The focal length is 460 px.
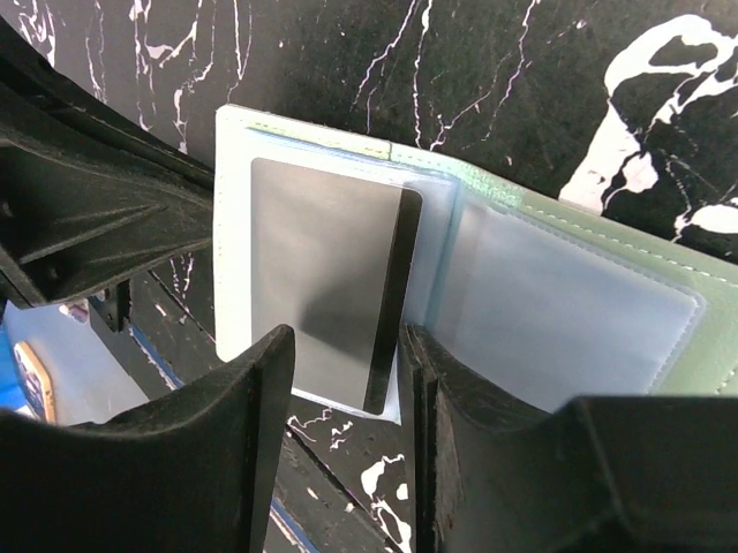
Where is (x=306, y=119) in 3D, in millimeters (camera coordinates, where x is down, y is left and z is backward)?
(-57, 22, -160)

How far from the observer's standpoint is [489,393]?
0.09m

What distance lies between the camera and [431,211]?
0.13 m

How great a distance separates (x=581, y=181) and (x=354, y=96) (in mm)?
74

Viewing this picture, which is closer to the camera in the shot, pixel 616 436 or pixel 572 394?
pixel 616 436

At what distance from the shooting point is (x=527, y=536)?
48 millimetres

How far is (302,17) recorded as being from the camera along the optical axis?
0.482 ft

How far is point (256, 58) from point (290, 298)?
90 mm

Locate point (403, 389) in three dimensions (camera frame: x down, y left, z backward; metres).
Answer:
(0.032, -0.010, -0.133)

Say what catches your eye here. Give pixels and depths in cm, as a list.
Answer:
- grey card (329, 278): 14.6 cm

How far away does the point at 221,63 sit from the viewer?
17.8 centimetres

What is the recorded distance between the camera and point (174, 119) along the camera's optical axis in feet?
0.69

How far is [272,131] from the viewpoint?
0.14 metres

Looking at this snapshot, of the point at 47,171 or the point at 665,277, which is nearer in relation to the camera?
the point at 665,277

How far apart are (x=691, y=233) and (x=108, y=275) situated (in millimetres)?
183

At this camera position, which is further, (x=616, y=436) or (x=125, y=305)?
(x=125, y=305)

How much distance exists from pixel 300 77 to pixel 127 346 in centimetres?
27.9

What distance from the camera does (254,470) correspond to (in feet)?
0.29
